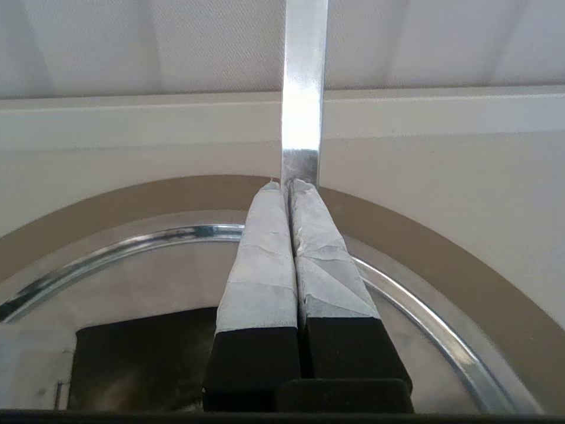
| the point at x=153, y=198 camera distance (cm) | 23.1 |
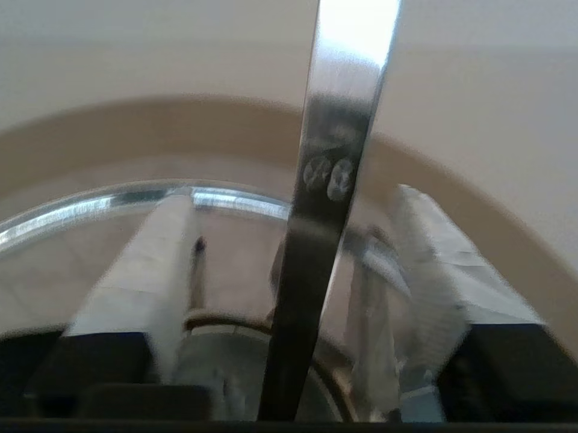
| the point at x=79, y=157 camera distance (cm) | 15.4 |
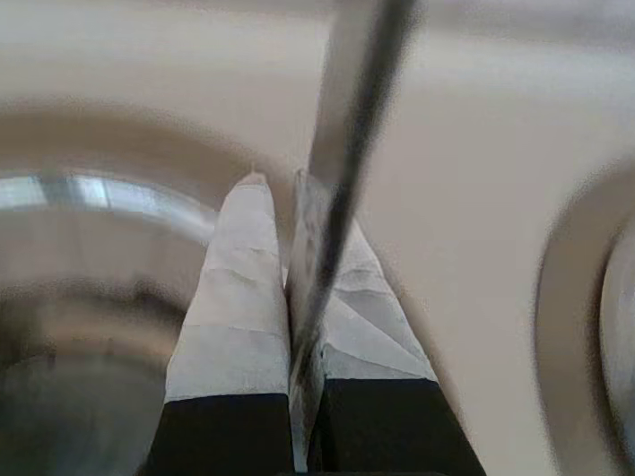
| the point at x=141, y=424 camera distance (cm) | 21.1 |
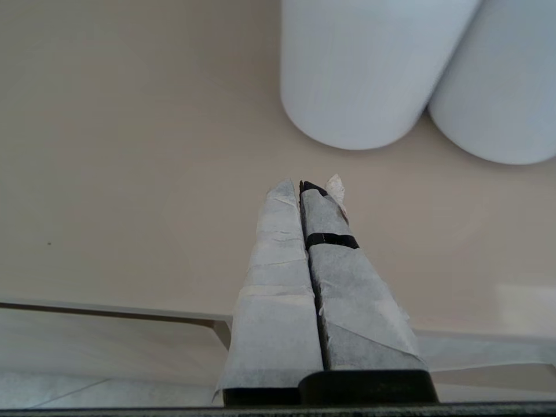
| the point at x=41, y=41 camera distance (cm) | 31.0 |
